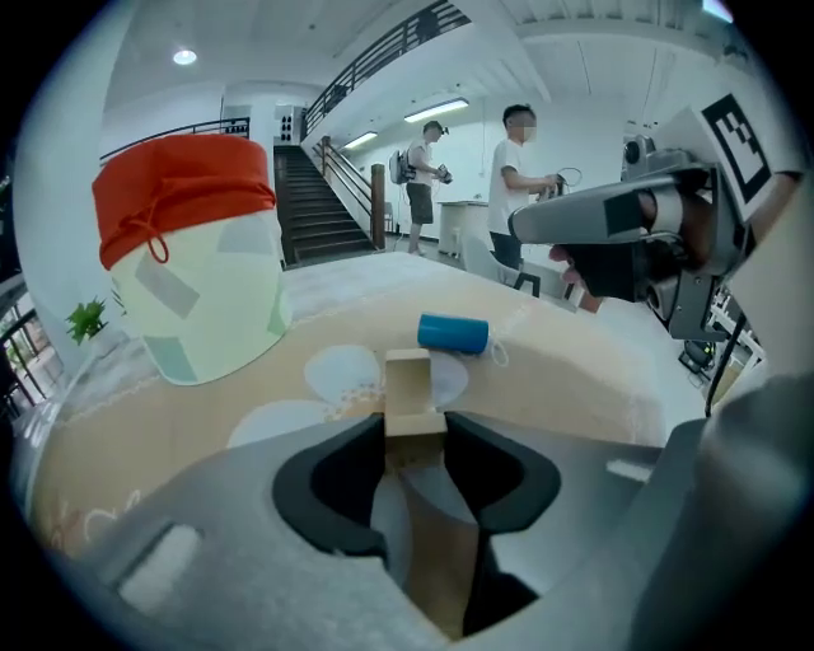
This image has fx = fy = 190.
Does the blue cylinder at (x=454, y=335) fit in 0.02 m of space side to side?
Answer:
no
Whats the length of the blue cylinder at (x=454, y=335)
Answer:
0.063 m
